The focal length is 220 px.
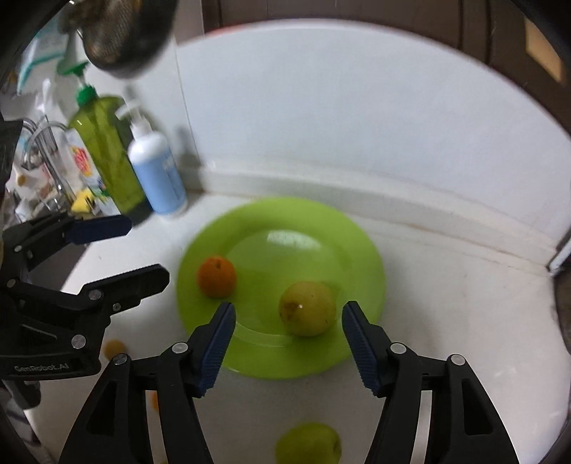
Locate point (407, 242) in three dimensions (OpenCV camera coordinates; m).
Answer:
(0.159, -0.004, 0.264)

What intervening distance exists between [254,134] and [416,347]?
1.039 feet

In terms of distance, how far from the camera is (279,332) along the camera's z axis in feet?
0.634

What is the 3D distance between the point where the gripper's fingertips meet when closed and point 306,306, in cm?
3.7

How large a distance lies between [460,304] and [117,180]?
486 mm

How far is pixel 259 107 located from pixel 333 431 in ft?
1.085

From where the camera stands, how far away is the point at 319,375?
17.0 centimetres

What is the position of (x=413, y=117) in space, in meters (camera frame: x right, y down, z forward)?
(0.139, -0.142, 0.187)

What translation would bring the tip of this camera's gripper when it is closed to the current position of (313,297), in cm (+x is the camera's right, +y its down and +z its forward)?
(1.8, 0.4, 3.7)

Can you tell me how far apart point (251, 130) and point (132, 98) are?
23.4 centimetres

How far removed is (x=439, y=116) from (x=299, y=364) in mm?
290

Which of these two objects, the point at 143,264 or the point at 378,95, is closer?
the point at 378,95

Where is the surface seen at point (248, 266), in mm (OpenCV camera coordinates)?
(-44, 23, 243)

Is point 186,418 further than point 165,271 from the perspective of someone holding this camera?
No

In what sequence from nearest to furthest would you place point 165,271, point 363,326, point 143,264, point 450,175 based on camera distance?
point 363,326, point 165,271, point 450,175, point 143,264

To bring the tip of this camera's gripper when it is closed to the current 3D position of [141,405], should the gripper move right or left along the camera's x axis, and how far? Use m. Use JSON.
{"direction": "left", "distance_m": 0.052}

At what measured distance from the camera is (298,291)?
170mm

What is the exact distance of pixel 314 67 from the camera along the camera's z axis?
178 mm

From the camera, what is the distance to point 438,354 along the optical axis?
0.549ft

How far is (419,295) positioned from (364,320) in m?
0.167

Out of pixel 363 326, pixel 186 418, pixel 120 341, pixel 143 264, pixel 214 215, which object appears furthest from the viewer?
pixel 214 215

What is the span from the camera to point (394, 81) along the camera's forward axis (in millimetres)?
163

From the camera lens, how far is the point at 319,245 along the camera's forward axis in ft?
0.843

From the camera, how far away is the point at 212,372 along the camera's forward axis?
0.070 metres

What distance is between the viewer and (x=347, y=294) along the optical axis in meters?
0.210

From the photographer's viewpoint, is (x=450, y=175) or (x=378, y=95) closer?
(x=378, y=95)

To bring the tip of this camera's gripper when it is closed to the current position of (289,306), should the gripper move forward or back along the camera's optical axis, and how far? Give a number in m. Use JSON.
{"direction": "forward", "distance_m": 0.037}
